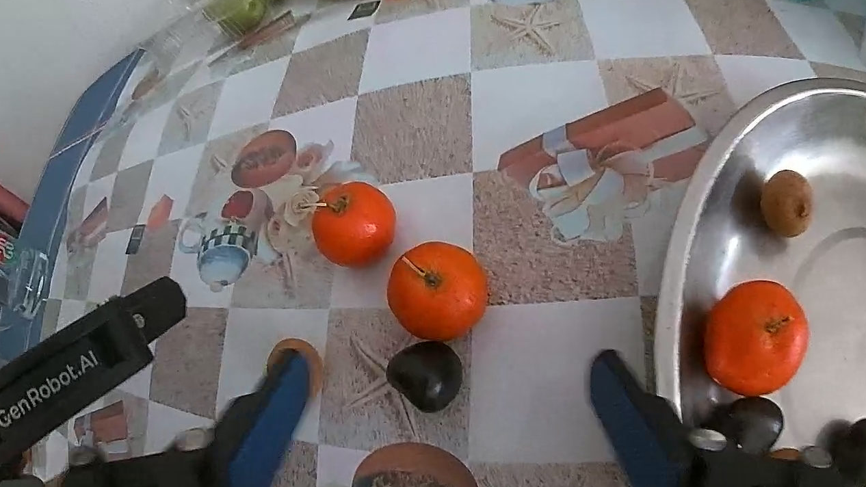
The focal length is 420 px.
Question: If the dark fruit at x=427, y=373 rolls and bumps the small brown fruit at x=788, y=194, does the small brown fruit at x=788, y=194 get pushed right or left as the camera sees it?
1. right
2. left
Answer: 1

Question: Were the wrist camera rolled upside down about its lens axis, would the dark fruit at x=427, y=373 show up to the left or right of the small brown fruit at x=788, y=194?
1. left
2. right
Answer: 2

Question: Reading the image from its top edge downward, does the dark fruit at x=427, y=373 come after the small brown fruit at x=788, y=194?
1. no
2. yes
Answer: 2

